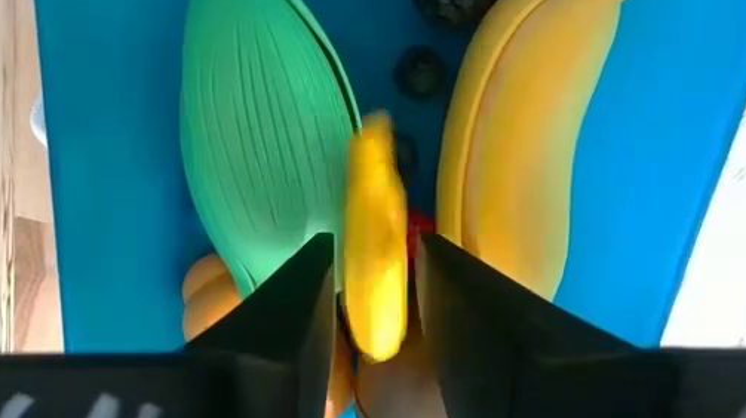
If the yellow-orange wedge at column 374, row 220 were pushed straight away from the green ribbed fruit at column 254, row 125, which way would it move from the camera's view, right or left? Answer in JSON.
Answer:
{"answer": "right"}
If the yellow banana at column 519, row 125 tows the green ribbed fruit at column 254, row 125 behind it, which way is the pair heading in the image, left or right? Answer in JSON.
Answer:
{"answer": "right"}
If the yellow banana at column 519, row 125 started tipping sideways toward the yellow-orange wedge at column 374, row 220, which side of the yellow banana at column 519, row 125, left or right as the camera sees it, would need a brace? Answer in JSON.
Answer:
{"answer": "left"}
